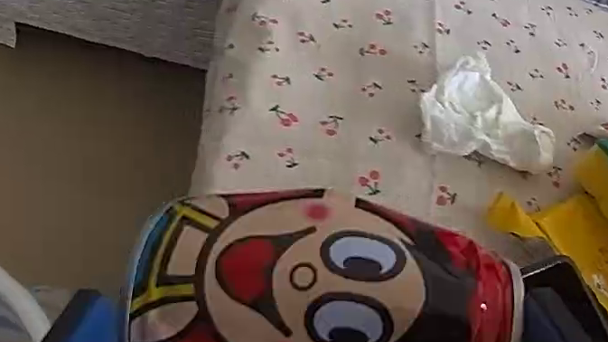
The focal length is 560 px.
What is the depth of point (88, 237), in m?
0.590
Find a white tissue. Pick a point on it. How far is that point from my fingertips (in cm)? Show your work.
Where the fingertips would meet: pixel (311, 294), depth ~ 13.1 cm
White tissue: pixel (469, 112), depth ~ 34.8 cm
Forward = object depth - fingertip depth = 34.8 - 13.1 = 21.7 cm
Right of the fingertips ~ 10.1 cm
Down from the fingertips ~ -5.8 cm
Straight-line distance = sqrt(forward**2 + right**2 + down**2) = sqrt(21.7**2 + 10.1**2 + (-5.8)**2) = 24.6 cm
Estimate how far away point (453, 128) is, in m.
0.328
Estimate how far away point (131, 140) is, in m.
0.677
